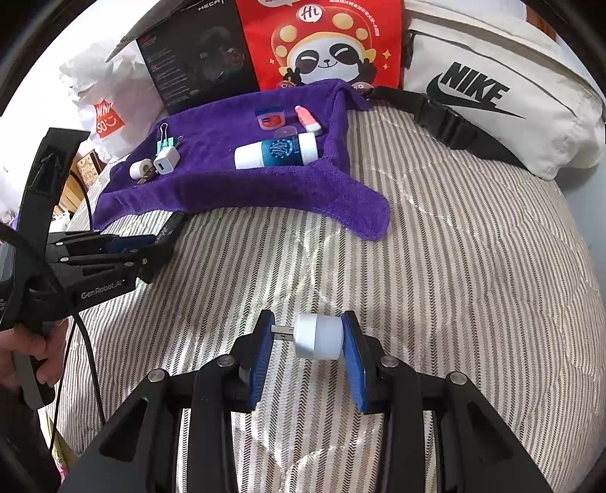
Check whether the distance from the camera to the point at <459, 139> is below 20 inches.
Yes

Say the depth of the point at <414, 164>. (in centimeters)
Around 20.9 centimeters

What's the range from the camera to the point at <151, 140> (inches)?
Around 11.8 inches

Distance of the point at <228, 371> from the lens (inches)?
Around 2.8 inches

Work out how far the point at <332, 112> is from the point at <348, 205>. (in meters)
Around 0.144 meters

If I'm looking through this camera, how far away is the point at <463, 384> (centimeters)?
Around 5.8 centimeters

